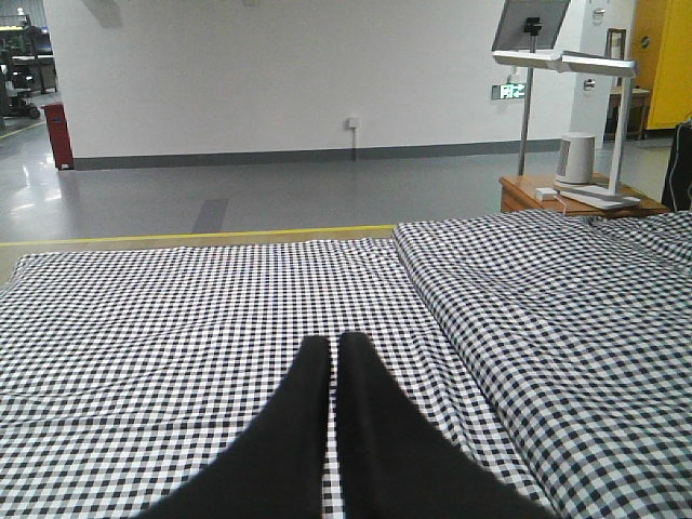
[request] From this vantage point, how far off is the surface at (515, 282)?
[reply] about 109.4 cm
[request] How far away from the viewer does the surface at (342, 27) sit?
[reply] about 443.4 cm
[request] How far is the surface at (68, 425) from where the picture was taken?
[reply] about 80.7 cm
[request] what is distance of the surface at (509, 226) to the camera
[reply] about 134.2 cm
